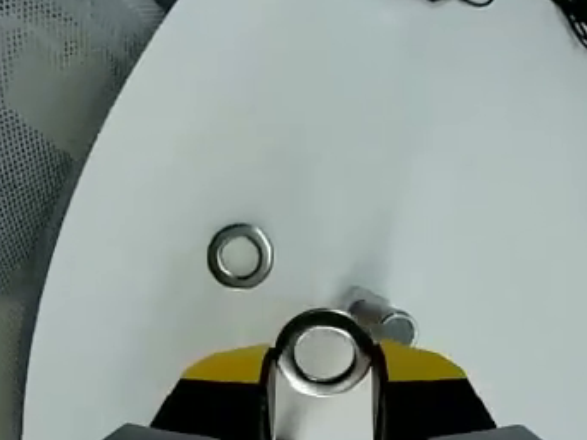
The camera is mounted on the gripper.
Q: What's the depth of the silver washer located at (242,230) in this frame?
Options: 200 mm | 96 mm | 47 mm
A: 200 mm
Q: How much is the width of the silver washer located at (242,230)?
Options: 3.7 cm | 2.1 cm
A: 3.7 cm
